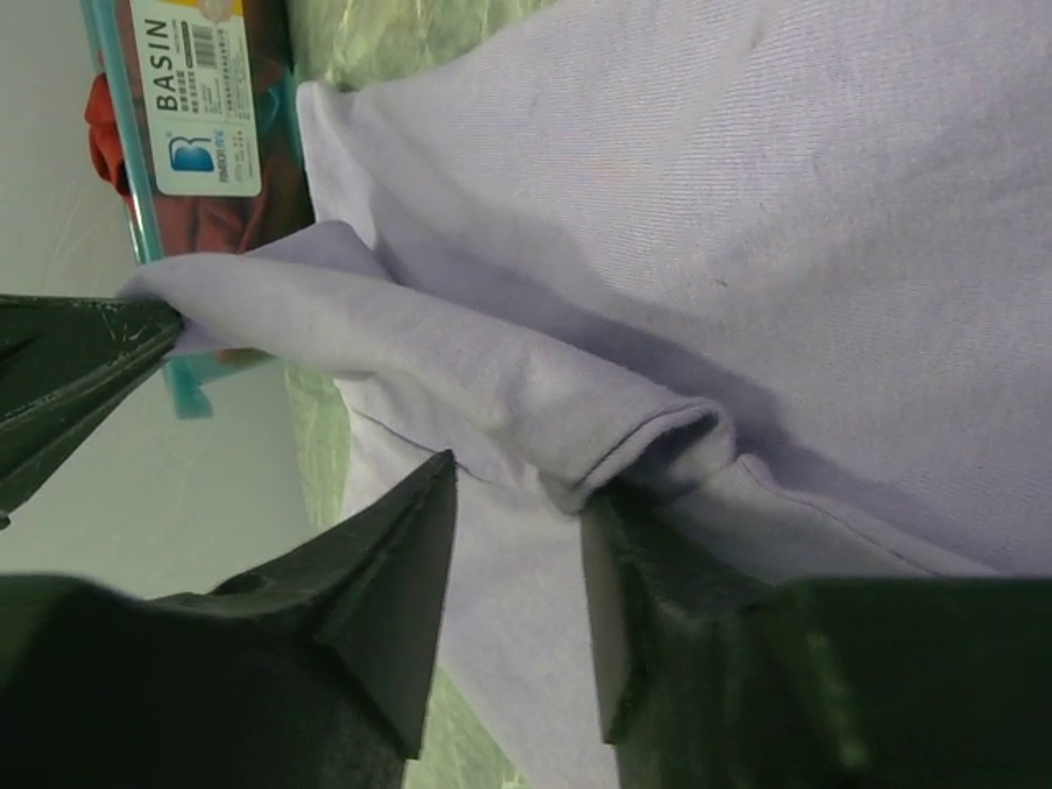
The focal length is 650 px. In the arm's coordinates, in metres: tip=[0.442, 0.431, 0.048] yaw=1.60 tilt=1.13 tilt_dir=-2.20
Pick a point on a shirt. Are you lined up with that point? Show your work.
Shirt: at (789, 198)
Where the gripper would land if lowered straight down: (575, 457)
Offset right in the image ≈ 0.056 m
Offset up in the image ≈ 0.059 m
Image right, in the arm's axes = (cos(yaw), sin(yaw)) = (cos(1.60), sin(1.60)) = (-0.029, 1.000)
Image up, in the arm's axes = (-sin(yaw), cos(yaw)) = (-1.000, -0.029)
Move = offset right · image right + offset up · image up = 0.056 · (-0.029, 1.000) + 0.059 · (-1.000, -0.029) = (-0.061, 0.054) m
New position = tip + move = (0.442, 0.431) + (-0.061, 0.054) = (0.381, 0.485) m
Length of the move = √((-0.061)² + 0.054²) = 0.081 m
Lined up (within 0.02 m)? 0.081 ≥ 0.02, so no
